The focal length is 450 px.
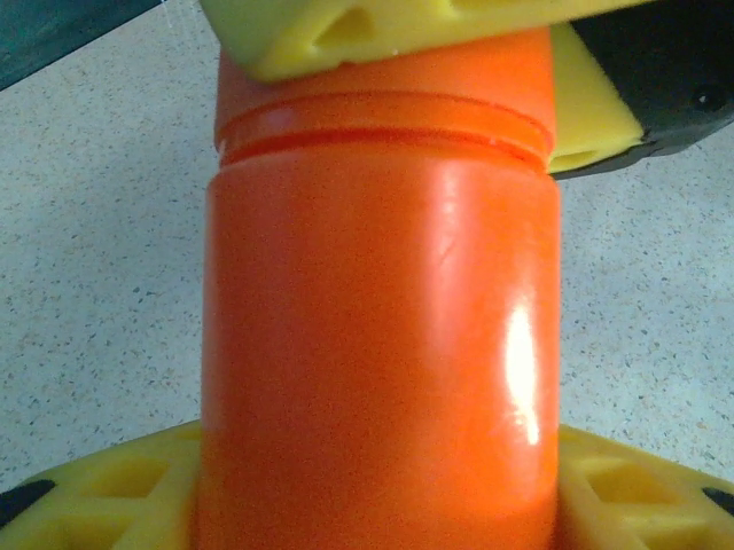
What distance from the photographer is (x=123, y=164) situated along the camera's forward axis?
13.83 inches

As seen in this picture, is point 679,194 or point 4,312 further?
point 679,194

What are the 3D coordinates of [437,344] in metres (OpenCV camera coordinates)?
(0.008, 0.008, 0.052)

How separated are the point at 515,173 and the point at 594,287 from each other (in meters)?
0.287

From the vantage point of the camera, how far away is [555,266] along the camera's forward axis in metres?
0.061

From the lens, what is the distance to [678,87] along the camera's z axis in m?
0.090

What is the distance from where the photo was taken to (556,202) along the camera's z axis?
2.41 inches

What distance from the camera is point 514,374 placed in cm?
5.5

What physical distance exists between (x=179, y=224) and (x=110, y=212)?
5.3 cm

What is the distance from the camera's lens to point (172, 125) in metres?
0.378

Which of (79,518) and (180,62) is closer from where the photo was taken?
(79,518)

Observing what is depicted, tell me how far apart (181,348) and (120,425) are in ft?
0.171

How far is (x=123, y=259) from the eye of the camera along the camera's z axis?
30.4 centimetres

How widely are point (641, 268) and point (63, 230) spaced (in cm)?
41.3

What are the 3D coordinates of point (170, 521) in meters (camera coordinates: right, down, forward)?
(-0.024, 0.030, 0.054)

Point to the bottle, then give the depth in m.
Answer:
[379,321], 0.051 m

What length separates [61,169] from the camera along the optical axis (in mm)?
346

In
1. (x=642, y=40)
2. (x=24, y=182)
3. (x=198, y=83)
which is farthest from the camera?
(x=198, y=83)
